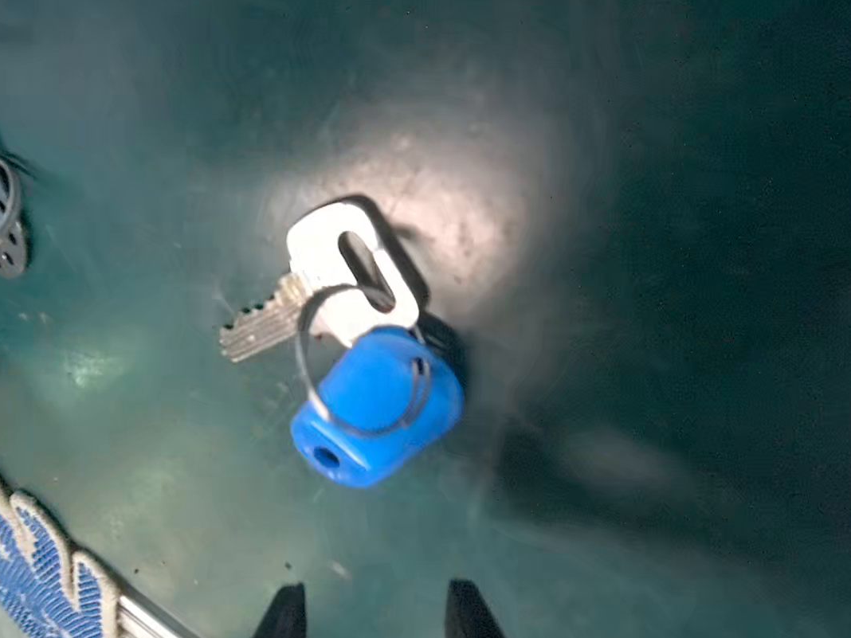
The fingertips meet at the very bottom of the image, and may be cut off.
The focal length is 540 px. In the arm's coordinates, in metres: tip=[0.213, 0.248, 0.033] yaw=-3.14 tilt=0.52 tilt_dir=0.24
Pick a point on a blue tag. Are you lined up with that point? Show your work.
Blue tag: pixel (373, 388)
Where the gripper would land: (421, 496)
Error right in the picture ≈ -0.006 m
Error up in the picture ≈ 0.033 m
Picture right, in the arm's axes = (cos(yaw), sin(yaw)) = (cos(-3.14), sin(-3.14)) = (-1.000, -0.002)
Picture up, in the arm's axes = (-sin(yaw), cos(yaw)) = (0.002, -1.000)
Move = error right * picture right + error up * picture up = -0.006 * (-1.000, -0.002) + 0.033 * (0.002, -1.000) = (0.006, -0.033) m
Target = tip + move = (0.213, 0.248) + (0.006, -0.033) = (0.219, 0.215) m
Length of the move = sqrt(0.006^2 + (-0.033)^2) = 0.034 m
Lined up (within 0.02 m)? 0.034 >= 0.02, so no
